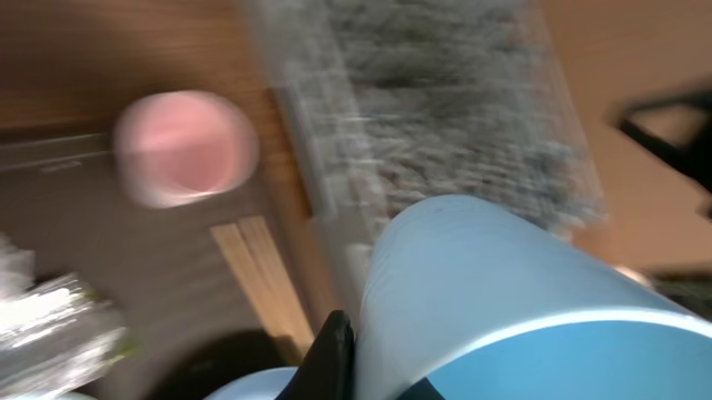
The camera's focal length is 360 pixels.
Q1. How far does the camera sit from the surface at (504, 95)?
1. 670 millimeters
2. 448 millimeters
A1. 1.

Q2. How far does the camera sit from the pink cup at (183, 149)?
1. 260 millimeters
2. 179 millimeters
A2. 1.

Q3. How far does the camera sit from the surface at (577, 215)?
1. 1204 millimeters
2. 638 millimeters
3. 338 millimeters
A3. 2.

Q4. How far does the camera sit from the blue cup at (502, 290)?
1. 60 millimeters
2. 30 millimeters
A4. 1.

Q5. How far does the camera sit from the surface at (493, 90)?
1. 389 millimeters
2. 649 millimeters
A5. 2.

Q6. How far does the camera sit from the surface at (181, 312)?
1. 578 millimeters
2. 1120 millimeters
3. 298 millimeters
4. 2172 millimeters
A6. 3.

